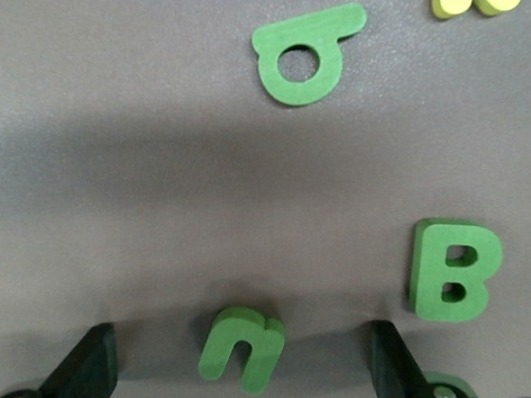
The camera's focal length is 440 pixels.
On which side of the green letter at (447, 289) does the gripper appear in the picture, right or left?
left
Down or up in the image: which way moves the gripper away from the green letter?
down
